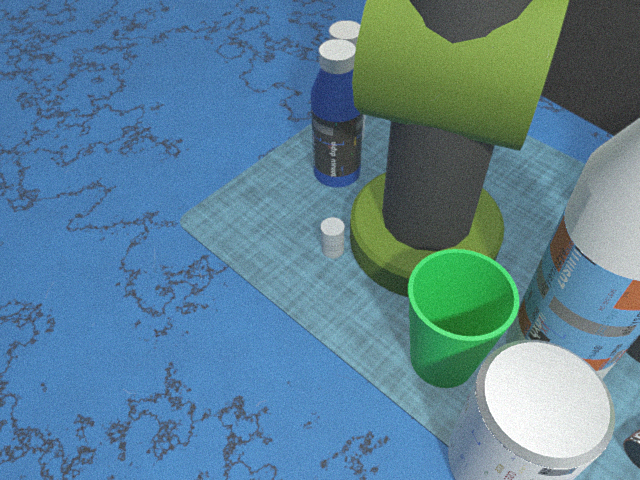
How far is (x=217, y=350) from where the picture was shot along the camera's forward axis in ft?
1.51

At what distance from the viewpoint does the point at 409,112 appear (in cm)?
36.1

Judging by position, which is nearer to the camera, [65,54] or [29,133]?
[29,133]

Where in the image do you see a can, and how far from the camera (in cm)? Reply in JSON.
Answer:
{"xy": [532, 416], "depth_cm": 30.7}

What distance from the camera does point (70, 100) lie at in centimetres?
66.5

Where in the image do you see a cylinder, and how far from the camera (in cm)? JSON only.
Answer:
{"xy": [332, 237], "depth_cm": 48.9}

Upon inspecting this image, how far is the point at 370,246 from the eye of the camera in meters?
0.48

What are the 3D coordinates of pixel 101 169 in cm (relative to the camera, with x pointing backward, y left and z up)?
(-59.3, 22.6, 7.3)

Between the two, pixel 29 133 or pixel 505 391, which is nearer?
pixel 505 391

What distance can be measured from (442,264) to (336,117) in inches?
6.74

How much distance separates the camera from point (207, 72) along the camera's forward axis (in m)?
0.69

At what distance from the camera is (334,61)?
0.46 meters

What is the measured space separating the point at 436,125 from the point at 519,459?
20.0cm

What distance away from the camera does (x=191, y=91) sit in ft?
2.20

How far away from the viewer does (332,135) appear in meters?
0.51

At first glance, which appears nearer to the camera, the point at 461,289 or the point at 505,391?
the point at 505,391

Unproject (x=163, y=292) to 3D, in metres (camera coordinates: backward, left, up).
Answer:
(-0.496, 0.135, -0.045)

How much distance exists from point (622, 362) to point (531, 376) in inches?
6.69

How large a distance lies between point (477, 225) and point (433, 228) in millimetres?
59
